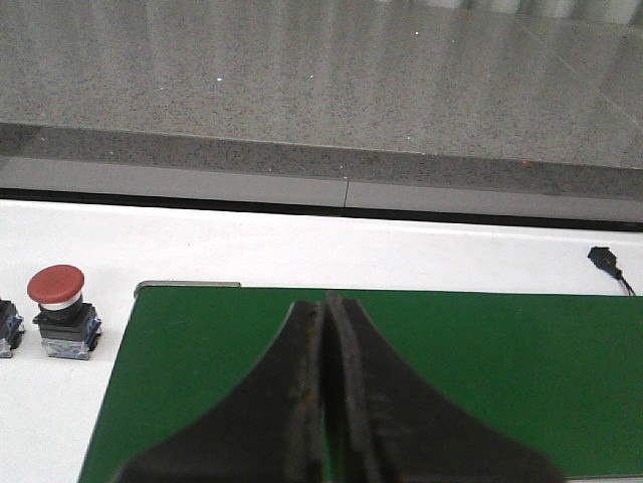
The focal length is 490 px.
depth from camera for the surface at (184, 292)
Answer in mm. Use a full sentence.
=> Seen from the camera, the surface at (184, 292) lies at a depth of 384 millimeters.
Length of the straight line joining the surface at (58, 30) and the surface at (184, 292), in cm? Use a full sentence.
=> The surface at (58, 30) and the surface at (184, 292) are 57.2 centimeters apart.
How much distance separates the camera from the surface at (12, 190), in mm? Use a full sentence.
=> The surface at (12, 190) lies at roughly 576 millimeters from the camera.
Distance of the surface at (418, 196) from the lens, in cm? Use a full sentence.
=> Seen from the camera, the surface at (418, 196) lies at a depth of 58.4 centimeters.
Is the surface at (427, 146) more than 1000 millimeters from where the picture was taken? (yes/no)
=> No.
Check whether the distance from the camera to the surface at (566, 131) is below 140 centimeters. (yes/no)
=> Yes.
